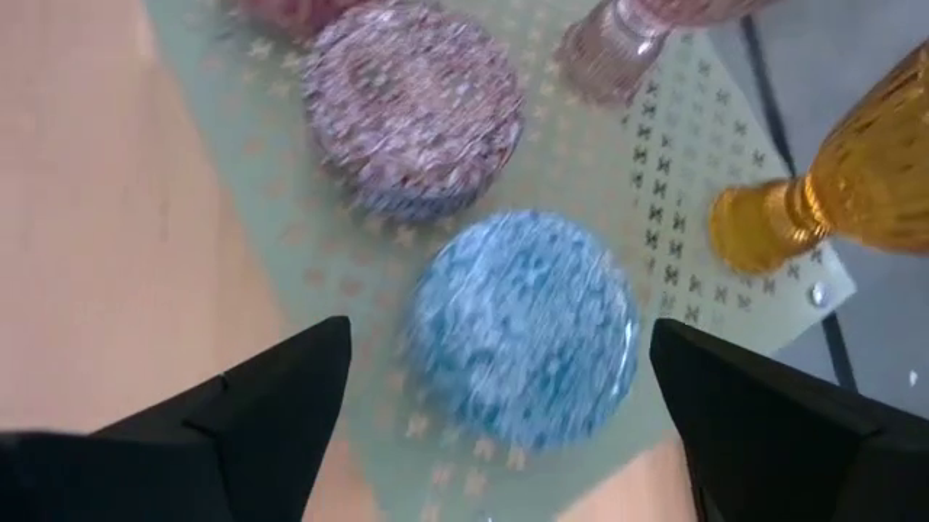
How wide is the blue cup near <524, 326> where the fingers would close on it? 6 cm.
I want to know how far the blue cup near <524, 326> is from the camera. 12 cm.
